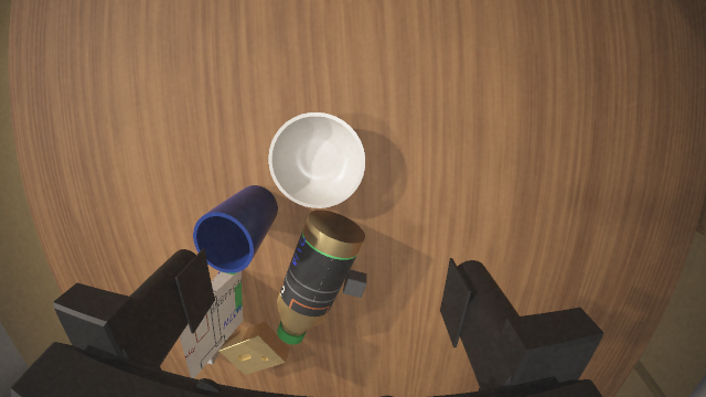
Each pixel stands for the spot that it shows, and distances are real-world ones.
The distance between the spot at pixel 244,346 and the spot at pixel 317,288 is 15.6 centimeters.
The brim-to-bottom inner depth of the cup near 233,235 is 7.9 centimeters.
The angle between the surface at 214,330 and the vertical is 11 deg.
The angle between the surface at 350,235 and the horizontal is 90 deg.
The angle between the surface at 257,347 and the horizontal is 0 deg.
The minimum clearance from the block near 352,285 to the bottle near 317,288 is 0.5 centimeters.
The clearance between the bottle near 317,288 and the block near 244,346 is 2.9 centimeters.
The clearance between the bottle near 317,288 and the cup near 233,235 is 2.8 centimeters.
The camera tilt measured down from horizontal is 71 deg.
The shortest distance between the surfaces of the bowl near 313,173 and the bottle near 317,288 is 0.5 centimeters.
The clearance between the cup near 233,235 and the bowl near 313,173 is 1.7 centimeters.
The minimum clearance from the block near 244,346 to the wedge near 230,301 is 1.3 centimeters.
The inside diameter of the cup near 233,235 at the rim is 4.5 centimeters.
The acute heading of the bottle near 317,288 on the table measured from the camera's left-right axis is 67 deg.
